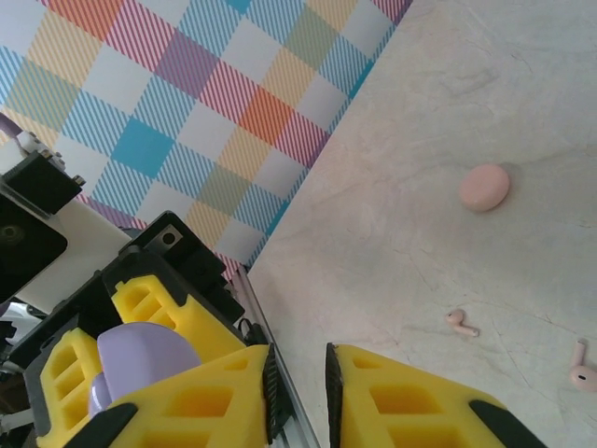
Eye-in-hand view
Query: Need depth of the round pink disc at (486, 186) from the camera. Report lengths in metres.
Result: Approx. 0.356 m.
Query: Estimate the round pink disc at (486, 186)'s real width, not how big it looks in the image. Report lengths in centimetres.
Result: Approx. 4.9 cm.
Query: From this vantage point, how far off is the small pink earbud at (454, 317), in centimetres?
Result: Approx. 33.3 cm.
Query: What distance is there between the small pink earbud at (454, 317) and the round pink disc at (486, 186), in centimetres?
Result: Approx. 13.2 cm.
